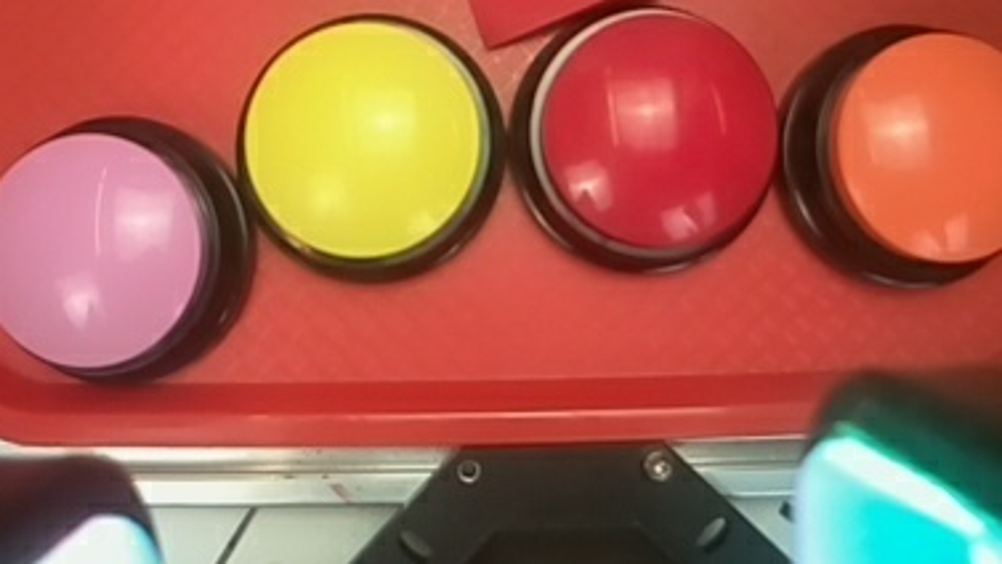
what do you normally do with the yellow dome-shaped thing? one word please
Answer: press
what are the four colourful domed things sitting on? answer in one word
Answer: tray
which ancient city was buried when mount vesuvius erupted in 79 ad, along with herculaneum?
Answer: pompeii
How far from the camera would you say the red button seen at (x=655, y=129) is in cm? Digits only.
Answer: 26.5
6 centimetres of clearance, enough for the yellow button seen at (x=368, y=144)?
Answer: no
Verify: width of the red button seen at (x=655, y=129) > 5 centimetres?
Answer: yes
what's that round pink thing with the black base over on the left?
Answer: it's a big pink push button.
